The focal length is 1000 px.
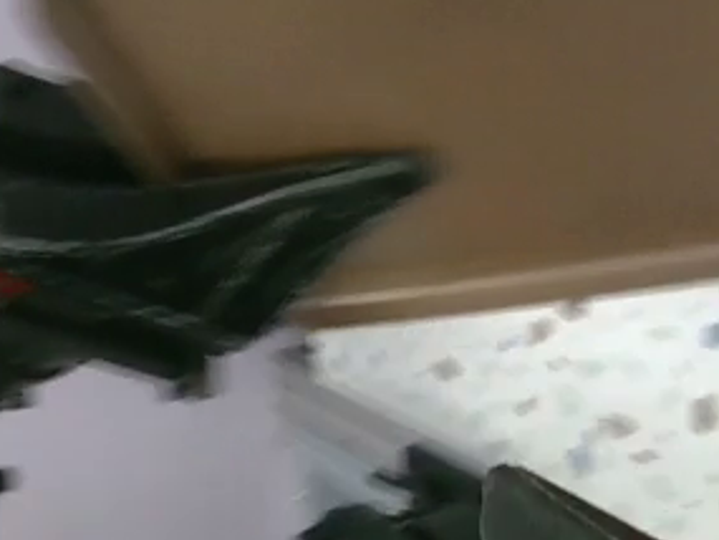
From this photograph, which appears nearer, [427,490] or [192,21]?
[192,21]

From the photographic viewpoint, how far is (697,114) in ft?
0.844

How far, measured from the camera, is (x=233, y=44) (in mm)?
234

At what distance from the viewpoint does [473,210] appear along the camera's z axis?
0.297m

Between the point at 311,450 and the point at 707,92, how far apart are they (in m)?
0.687

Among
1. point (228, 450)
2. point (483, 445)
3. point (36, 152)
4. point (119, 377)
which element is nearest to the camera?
point (36, 152)

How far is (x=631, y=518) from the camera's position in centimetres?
59.1

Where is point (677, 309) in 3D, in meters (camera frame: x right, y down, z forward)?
(0.158, 0.021, 0.531)

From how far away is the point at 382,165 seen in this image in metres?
0.269

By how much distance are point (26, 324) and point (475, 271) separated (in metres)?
0.142

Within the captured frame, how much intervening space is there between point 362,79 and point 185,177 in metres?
0.061

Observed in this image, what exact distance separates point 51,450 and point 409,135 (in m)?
0.616

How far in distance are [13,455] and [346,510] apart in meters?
0.308

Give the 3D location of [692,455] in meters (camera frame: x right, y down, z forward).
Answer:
(0.172, 0.098, 0.543)

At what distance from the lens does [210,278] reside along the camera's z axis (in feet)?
0.933

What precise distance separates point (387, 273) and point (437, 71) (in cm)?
9.6

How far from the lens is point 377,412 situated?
79.3 centimetres

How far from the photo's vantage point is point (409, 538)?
2.025 feet

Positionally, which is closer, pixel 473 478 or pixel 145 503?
pixel 473 478

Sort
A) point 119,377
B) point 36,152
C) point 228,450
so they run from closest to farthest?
point 36,152, point 119,377, point 228,450

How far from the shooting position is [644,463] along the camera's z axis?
1.882 feet

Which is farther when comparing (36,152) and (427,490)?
(427,490)

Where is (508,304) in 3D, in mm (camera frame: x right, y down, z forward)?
(47, 12, 334)
